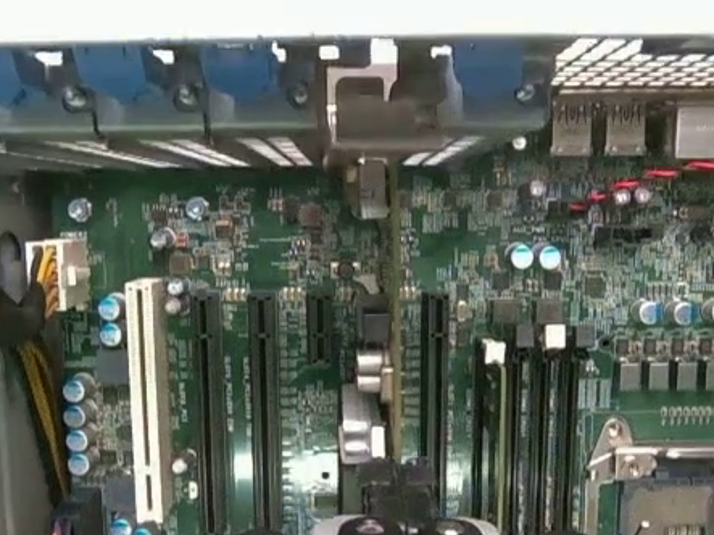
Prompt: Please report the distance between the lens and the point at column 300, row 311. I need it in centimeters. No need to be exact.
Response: approximately 23 centimeters

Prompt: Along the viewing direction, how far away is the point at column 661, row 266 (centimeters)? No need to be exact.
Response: approximately 23 centimeters

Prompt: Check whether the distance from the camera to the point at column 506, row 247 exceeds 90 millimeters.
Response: yes

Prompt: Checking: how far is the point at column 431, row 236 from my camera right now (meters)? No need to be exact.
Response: approximately 0.23 meters

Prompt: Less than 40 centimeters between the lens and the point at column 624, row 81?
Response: yes

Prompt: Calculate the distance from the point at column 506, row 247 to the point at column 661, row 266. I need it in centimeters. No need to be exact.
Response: approximately 6 centimeters

